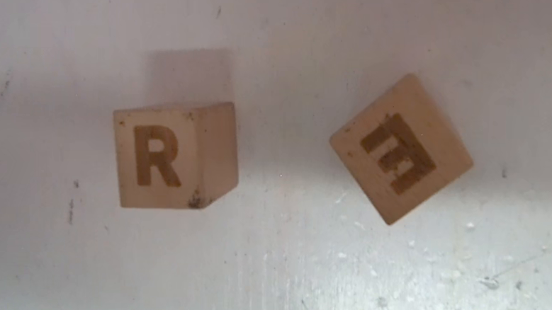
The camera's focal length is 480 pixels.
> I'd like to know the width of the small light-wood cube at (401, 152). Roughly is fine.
0.03 meters
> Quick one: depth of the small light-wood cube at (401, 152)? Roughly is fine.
0.14 meters
